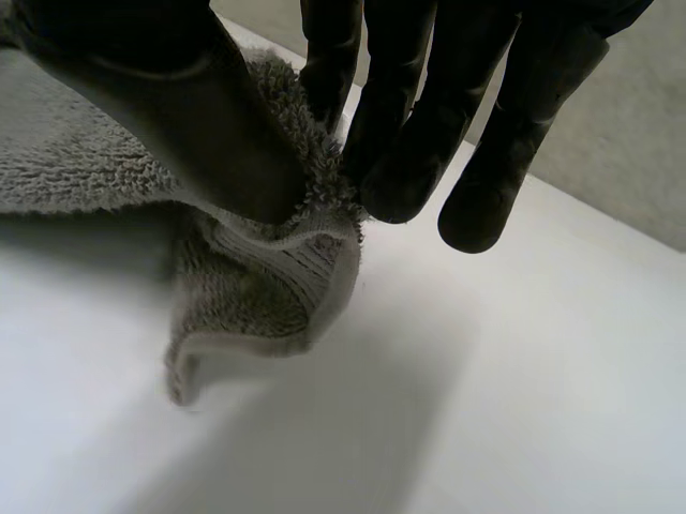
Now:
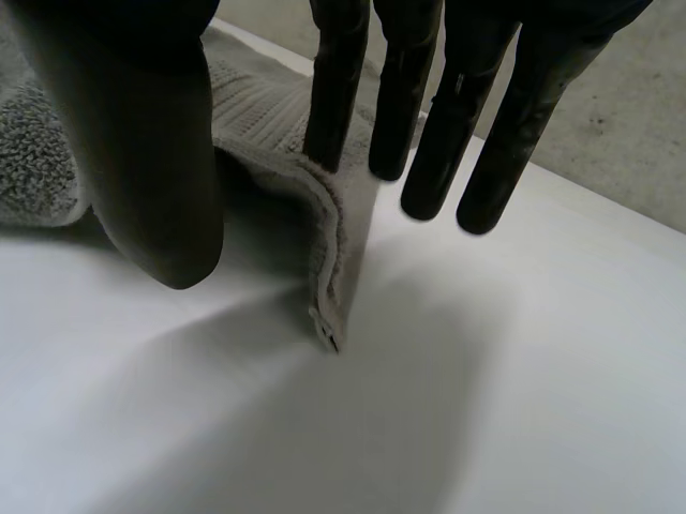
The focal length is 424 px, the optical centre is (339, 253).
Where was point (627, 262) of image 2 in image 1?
[552, 244]
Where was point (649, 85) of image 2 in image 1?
[584, 84]
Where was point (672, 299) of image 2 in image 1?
[581, 274]
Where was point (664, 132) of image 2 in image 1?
[596, 126]
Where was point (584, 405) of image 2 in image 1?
[494, 355]
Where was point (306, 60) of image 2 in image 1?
[276, 46]
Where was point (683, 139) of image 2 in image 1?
[611, 133]
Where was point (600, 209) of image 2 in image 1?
[540, 195]
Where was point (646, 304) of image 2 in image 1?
[558, 279]
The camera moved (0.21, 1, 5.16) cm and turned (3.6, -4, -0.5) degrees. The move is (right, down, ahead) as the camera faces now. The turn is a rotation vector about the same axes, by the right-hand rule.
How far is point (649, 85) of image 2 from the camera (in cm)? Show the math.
In image 1: (584, 84)
Lens distortion: small
Corrected for the turn = (584, 84) rotated by (-3.6, 4, 0.5) degrees = (620, 110)
Shift in x = 620 - 649 = -29 px
Pixels from centre = 620 - 339 = 281 px
Depth = (focal length * move right - pixels from centre * move ahead) / shift = (424 * 0.21 - 281 * 5.16) / (-29) = (89.04 - 1449.96) / (-29) = -1360.92 / (-29) = 46.9 cm
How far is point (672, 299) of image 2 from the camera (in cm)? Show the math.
In image 1: (581, 274)
Lens distortion: small
Corrected for the turn = (581, 274) rotated by (-3.6, 4, 0.5) degrees = (623, 305)
Shift in x = 623 - 672 = -49 px
Pixels from centre = 623 - 339 = 284 px
Depth = (focal length * move right - pixels from centre * move ahead) / shift = (424 * 0.21 - 284 * 5.16) / (-49) = (89.04 - 1465.44) / (-49) = -1376.4 / (-49) = 28.1 cm
